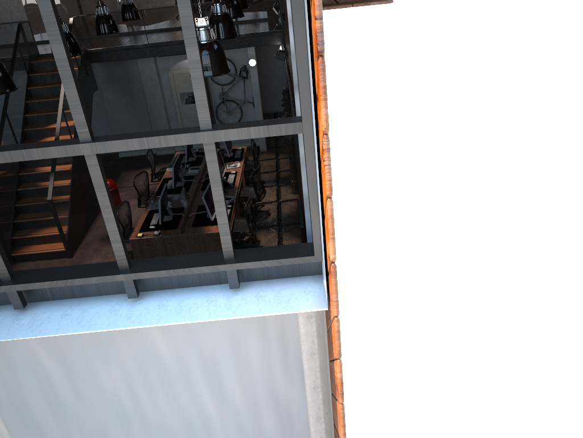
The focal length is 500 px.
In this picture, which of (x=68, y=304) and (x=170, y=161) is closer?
(x=68, y=304)

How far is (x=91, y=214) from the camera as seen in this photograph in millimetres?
11409

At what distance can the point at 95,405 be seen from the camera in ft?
13.1

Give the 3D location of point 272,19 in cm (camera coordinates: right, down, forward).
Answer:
(-43, -455, 1150)

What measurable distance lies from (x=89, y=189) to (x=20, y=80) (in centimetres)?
300

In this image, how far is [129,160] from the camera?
14197 mm

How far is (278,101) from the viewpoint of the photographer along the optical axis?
1683cm

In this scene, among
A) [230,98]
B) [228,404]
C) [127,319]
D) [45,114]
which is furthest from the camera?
[230,98]

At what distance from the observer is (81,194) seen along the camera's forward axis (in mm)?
10540

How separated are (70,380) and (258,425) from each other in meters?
1.52

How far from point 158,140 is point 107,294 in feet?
3.82

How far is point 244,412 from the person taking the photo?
4079 millimetres

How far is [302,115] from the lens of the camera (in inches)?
99.0

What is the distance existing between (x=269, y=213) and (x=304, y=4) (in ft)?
27.5

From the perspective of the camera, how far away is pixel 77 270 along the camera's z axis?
9.89ft

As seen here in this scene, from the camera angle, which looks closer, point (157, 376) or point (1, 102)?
point (157, 376)

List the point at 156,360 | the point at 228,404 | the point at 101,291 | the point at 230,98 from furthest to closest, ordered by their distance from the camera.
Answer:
the point at 230,98, the point at 228,404, the point at 156,360, the point at 101,291

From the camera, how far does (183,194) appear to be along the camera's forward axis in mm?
9883

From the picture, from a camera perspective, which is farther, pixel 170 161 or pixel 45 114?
pixel 170 161

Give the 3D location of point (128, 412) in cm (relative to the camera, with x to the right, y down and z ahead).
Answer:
(-130, 154, 403)

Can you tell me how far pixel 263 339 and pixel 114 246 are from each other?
4.49 feet

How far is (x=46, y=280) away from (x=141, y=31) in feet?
32.6

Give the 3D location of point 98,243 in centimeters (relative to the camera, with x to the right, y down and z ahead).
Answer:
(-389, 50, 1019)
